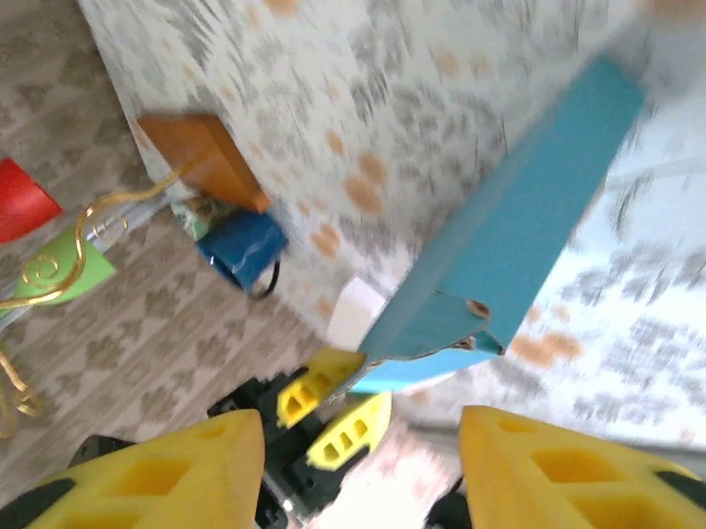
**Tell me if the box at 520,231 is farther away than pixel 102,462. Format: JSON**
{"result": true}

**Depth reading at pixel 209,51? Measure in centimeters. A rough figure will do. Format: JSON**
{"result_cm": 37}

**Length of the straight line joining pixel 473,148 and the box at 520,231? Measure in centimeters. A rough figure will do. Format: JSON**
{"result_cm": 13}

